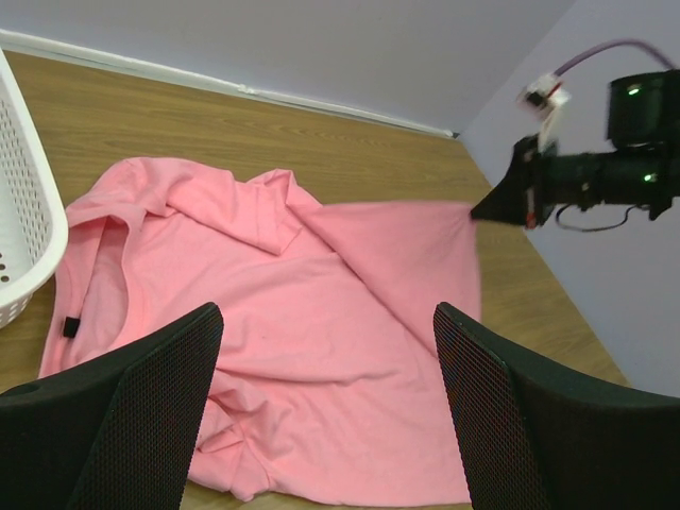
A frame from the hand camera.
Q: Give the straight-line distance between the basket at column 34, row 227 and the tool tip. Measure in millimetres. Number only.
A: 303
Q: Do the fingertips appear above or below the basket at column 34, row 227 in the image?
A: below
